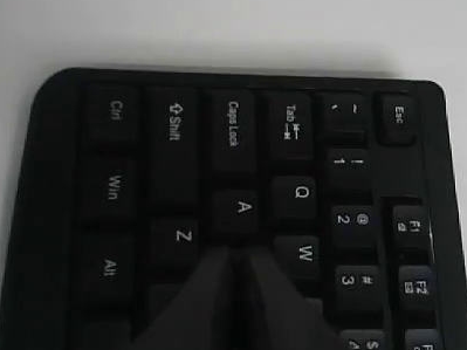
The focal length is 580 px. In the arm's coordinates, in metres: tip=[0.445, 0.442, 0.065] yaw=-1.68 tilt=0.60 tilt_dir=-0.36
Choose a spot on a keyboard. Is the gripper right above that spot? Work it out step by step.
Keyboard: pixel (151, 166)
Going straight down, the gripper lands at: (194, 305)
Offset right in the picture ≈ -0.017 m
Offset up in the picture ≈ 0.041 m
Picture right, in the arm's axes = (cos(yaw), sin(yaw)) = (cos(-1.68), sin(-1.68)) = (-0.109, -0.994)
Picture up, in the arm's axes = (-sin(yaw), cos(yaw)) = (0.994, -0.109)
Move = offset right × picture right + offset up × picture up = -0.017 × (-0.109, -0.994) + 0.041 × (0.994, -0.109) = (0.043, 0.012) m
New position = tip + move = (0.445, 0.442) + (0.043, 0.012) = (0.488, 0.454) m
Distance to move = √(0.043² + 0.012²) = 0.045 m
Lined up (within 0.02 m)? 0.045 ≥ 0.02, so no
